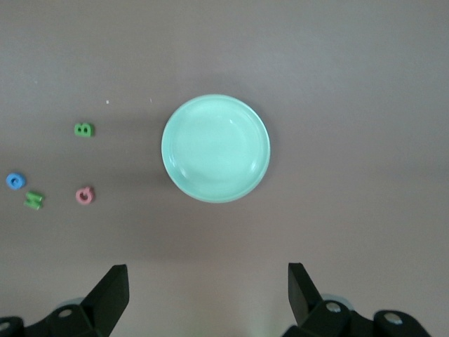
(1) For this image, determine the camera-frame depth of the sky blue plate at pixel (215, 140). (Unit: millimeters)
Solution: 512 mm
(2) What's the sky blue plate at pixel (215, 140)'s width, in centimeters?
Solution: 19.8 cm
